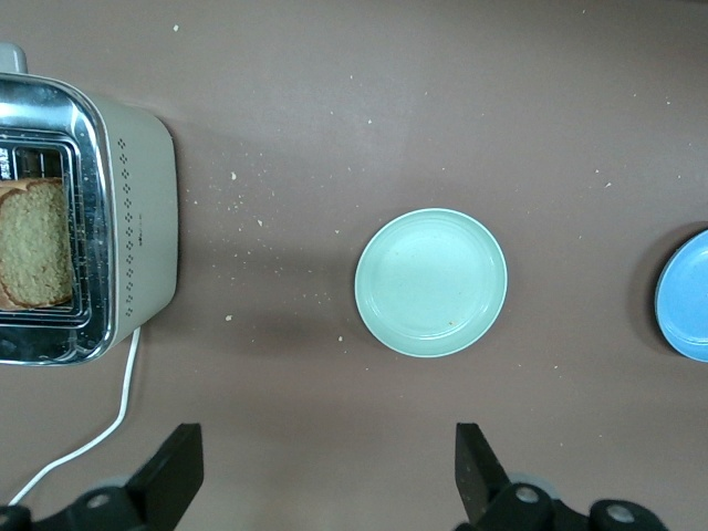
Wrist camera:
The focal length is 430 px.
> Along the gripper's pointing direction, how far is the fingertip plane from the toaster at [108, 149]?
Approximately 8.2 inches.
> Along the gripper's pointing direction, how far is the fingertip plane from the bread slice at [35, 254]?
Approximately 7.4 inches.
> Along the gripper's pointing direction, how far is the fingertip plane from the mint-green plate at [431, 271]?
Approximately 15.9 inches.
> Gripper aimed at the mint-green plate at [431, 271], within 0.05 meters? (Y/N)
N
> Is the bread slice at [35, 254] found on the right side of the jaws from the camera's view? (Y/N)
N
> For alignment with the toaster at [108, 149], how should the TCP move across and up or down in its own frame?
Move the gripper 7.9 inches left and 5.8 inches up.
